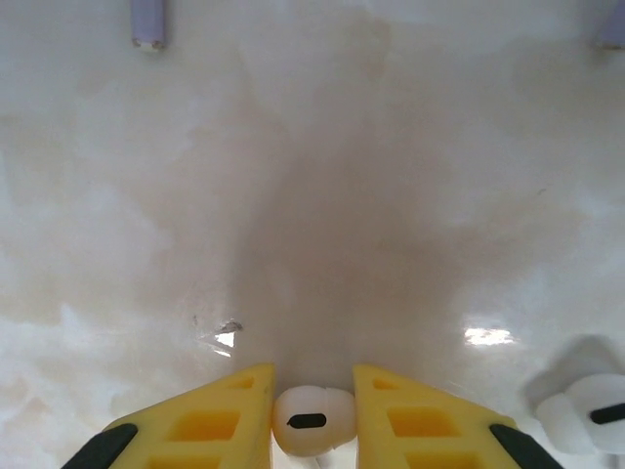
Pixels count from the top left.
Can you tell how far pixel (109,388) is from the camera? approximately 10.4 centimeters
For this image, determine the depth of the table at pixel (312,195). approximately 8.6 centimeters
Can you tell how far pixel (341,102) is from the camera? approximately 8.1 centimeters
The white earbud at pixel (311,423) — depth? approximately 8.3 centimeters
